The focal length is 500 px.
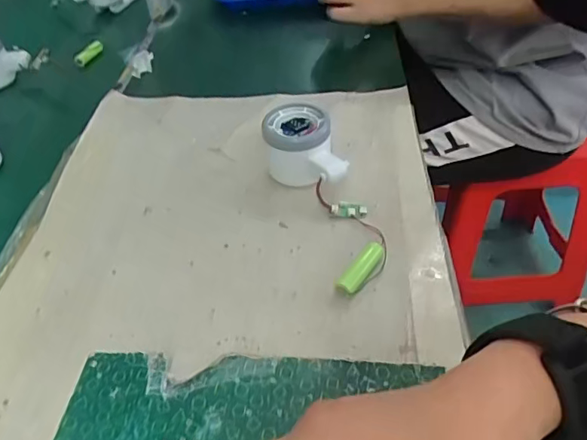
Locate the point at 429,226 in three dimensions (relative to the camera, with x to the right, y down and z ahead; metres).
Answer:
(0.109, 0.005, 0.402)

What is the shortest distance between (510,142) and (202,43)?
0.50 m

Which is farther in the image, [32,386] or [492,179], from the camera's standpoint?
[492,179]

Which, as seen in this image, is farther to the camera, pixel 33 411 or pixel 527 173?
pixel 527 173

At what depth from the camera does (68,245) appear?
407 mm

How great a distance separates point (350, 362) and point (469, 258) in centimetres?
85.3

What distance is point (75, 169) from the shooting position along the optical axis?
0.47 metres

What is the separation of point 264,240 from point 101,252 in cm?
13.1

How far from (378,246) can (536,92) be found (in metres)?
0.53

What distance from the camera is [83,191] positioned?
454mm

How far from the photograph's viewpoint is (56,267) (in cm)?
38.9

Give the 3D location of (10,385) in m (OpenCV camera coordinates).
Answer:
(-0.179, 0.105, 0.317)

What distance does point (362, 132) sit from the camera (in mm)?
496

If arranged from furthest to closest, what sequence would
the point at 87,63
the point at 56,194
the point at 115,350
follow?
the point at 87,63 > the point at 56,194 > the point at 115,350

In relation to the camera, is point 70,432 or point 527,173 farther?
point 527,173

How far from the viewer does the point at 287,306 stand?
355mm

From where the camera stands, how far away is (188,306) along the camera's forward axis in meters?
0.36

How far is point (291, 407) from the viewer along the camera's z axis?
11.64 inches

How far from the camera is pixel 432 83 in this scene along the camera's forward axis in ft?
2.68

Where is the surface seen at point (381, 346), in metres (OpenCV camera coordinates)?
(0.056, 0.081, 0.320)

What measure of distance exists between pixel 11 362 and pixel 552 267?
1324 millimetres

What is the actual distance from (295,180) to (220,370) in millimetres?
191

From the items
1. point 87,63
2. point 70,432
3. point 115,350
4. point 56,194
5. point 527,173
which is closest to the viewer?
point 70,432
